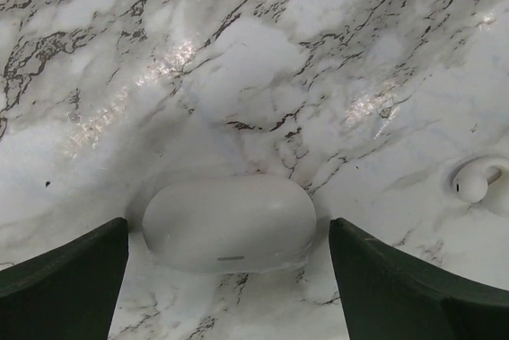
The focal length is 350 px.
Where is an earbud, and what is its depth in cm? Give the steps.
Location: (504, 197)
Opposite edges: (484, 206), (504, 158)
Span in the image = √((504 - 484)² + (206 - 158)²) = 52 px
Real span ≈ 2.1 cm
Depth = focal length × real span / span in the image = 350 × 2.1 / 52 = 14.1 cm
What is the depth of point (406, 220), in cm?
15.6
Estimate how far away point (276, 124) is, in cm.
13.9
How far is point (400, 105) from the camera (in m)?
0.138
